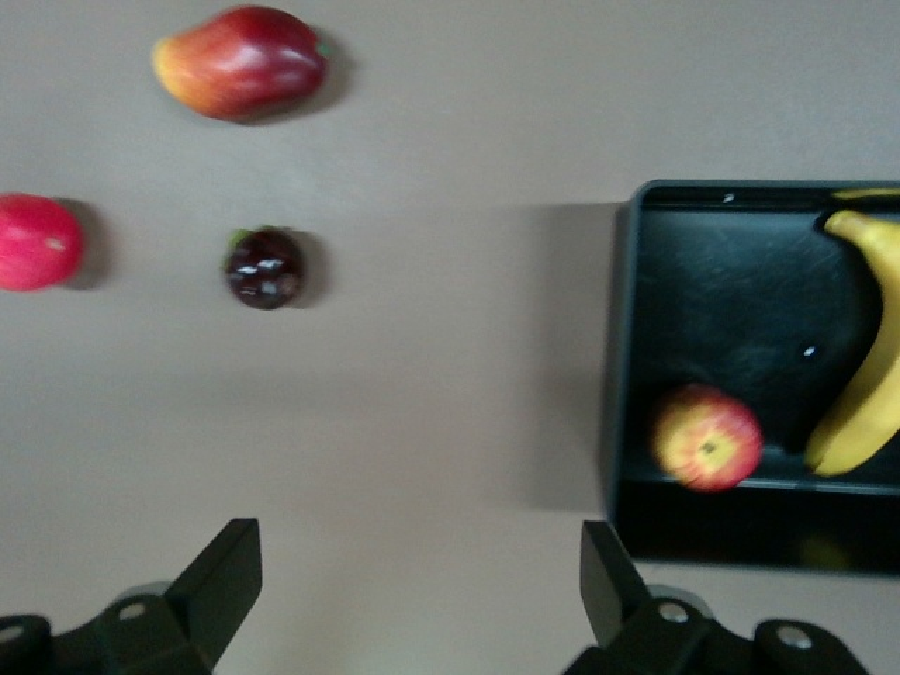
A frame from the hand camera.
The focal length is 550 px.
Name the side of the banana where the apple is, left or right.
left
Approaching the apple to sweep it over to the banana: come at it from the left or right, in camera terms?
left
